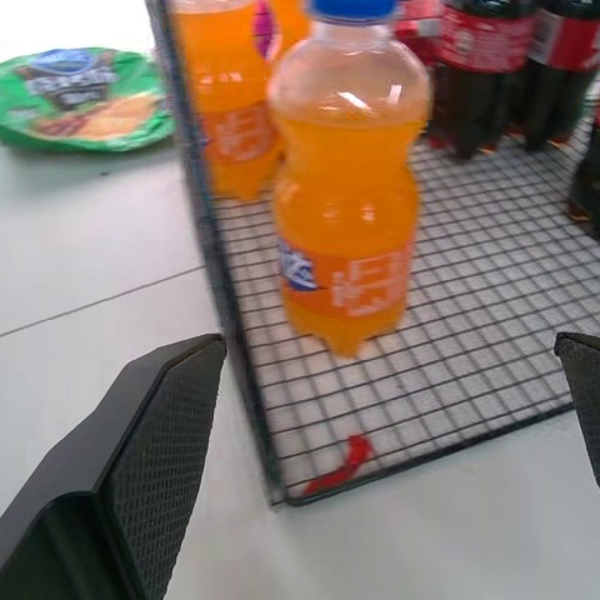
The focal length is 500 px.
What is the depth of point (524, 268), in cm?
28.3
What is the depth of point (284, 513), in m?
0.185
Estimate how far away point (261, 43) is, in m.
0.275
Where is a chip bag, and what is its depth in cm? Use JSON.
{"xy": [80, 99], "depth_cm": 38.0}
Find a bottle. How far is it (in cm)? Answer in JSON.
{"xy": [350, 90], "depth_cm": 16.2}
